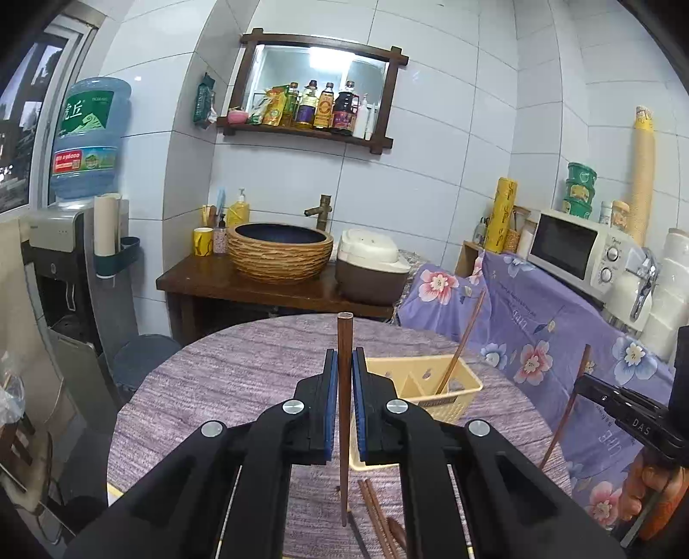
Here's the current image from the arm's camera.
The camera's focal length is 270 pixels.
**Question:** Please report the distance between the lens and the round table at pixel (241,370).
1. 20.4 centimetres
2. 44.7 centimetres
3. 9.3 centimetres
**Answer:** 2

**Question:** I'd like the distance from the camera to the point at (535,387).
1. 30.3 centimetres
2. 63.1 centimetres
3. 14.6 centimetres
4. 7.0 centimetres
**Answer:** 2

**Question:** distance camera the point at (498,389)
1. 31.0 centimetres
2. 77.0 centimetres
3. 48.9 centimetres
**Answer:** 3

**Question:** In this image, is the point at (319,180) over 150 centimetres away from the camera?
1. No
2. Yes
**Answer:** 1

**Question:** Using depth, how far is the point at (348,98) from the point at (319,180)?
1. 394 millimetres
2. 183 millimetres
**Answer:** 1

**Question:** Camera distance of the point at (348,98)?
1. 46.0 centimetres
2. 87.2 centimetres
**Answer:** 2

